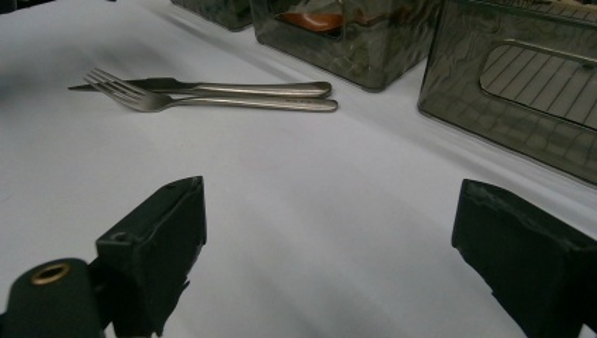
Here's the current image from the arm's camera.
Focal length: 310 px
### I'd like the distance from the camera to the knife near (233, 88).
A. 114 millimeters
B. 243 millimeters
B

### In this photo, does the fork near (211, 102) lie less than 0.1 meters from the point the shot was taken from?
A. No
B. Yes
A

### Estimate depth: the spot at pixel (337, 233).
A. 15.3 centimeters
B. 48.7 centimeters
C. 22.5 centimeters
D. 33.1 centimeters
A

